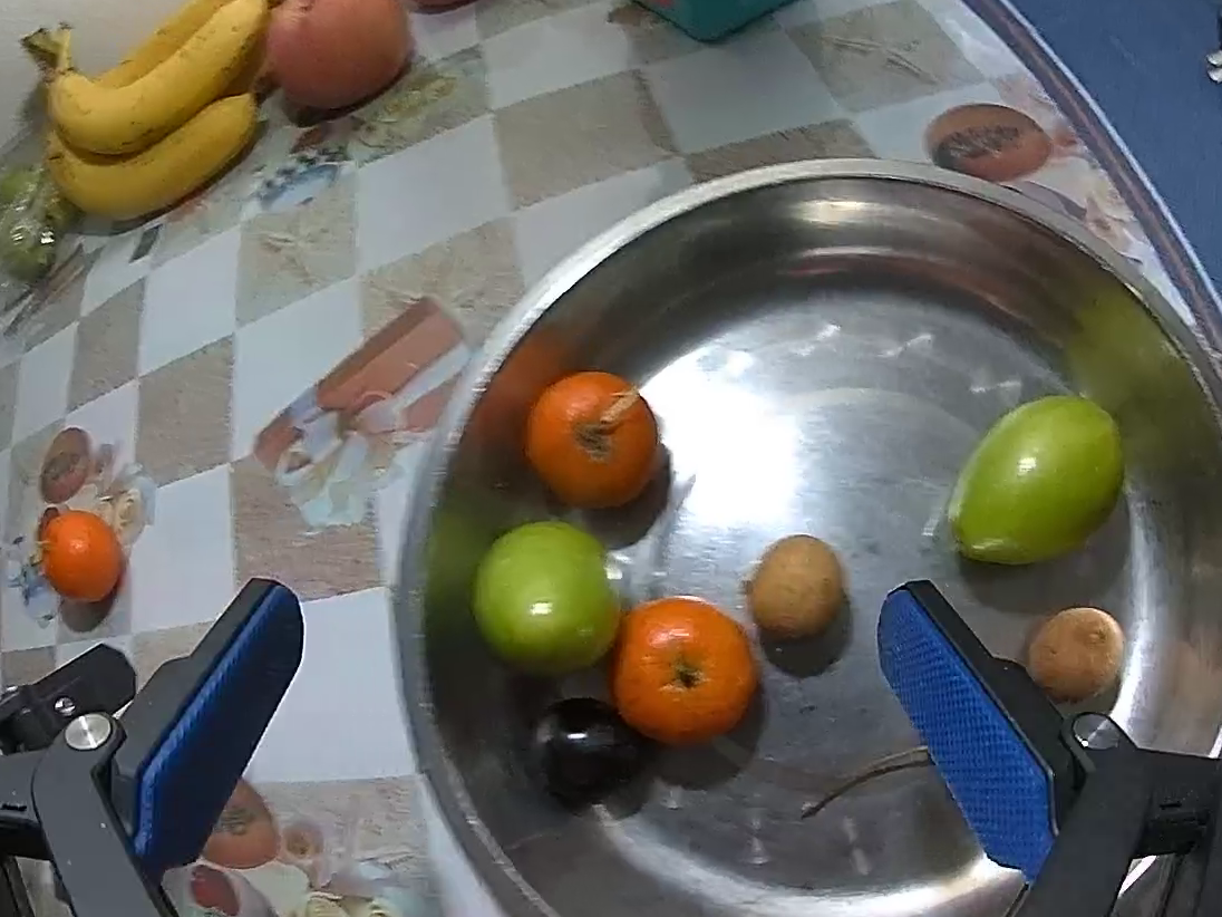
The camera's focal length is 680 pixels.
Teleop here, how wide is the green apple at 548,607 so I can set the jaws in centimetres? 3.1 cm
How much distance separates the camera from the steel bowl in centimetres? 19.9 cm
